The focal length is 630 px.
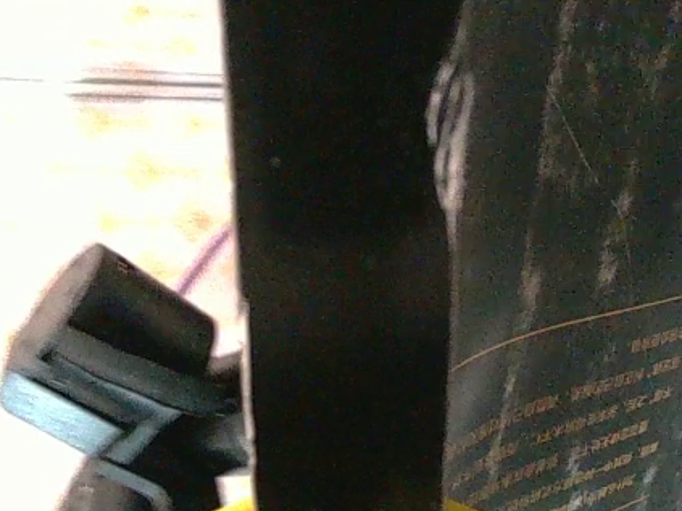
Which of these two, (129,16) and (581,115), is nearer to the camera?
(581,115)

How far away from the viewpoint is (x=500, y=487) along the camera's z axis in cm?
13.3

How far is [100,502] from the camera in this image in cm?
27.5

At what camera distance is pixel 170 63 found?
2.840ft

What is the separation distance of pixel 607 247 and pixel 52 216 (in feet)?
2.668

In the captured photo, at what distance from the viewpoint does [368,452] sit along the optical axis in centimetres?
4.4

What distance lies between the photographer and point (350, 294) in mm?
40

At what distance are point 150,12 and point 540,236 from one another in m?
0.744

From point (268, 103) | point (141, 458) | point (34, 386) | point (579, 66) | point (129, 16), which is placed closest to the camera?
point (268, 103)

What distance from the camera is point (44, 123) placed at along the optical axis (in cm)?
84.6

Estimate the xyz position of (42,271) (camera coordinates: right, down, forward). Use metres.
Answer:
(-0.374, 0.021, 0.799)

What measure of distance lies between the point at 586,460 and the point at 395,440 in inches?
4.77

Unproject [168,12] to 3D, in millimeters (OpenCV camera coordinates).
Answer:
(-203, -287, 761)

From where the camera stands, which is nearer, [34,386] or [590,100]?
[590,100]

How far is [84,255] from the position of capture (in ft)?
0.812

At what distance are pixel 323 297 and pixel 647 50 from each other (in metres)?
0.104

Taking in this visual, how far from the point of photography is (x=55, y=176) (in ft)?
2.735

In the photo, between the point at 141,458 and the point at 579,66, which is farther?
the point at 141,458

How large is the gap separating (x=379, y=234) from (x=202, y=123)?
91.4cm

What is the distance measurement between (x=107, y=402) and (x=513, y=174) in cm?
19.5

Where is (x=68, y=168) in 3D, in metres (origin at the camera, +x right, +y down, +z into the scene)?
(-0.357, -0.114, 0.842)

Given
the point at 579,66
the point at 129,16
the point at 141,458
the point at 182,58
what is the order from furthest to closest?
1. the point at 182,58
2. the point at 129,16
3. the point at 141,458
4. the point at 579,66

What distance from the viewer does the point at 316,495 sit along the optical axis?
0.145 feet
